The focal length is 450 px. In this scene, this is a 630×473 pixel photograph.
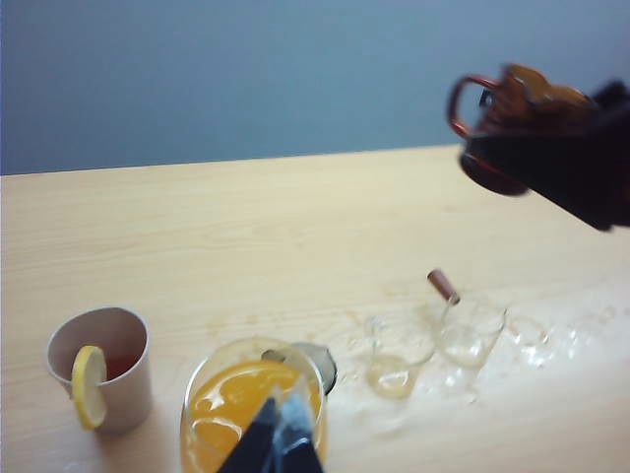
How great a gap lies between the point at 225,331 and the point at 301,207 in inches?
9.84

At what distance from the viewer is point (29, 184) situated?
2.110 feet

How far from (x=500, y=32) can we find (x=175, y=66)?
595 millimetres

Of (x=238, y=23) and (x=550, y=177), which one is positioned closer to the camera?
(x=550, y=177)

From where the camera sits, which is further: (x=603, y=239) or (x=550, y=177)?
(x=603, y=239)

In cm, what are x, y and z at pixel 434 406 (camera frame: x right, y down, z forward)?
(10.8, 16.4, 43.7)

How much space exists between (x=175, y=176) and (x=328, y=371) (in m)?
0.418

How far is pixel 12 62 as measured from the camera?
0.659 metres

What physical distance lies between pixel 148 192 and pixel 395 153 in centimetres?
43.8

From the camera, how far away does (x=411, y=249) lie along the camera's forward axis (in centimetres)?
62.0

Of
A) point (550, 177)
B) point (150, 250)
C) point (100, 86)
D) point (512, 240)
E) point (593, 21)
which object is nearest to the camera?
point (550, 177)

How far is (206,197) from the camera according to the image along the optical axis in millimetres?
664

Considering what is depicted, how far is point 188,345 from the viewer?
0.463 meters

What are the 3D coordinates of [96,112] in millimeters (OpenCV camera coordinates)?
(-369, -204, 733)

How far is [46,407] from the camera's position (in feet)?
1.307

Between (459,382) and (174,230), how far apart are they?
399mm

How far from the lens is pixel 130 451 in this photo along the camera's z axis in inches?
14.85

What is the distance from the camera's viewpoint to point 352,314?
0.517 m

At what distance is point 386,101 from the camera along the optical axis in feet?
2.848

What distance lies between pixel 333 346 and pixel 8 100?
628 millimetres

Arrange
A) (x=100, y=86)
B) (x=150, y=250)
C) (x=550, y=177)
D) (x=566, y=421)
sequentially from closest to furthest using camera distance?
(x=550, y=177), (x=566, y=421), (x=150, y=250), (x=100, y=86)

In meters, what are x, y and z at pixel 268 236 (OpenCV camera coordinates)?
(-0.075, -0.001, 0.609)

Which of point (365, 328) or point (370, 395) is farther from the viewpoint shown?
point (365, 328)
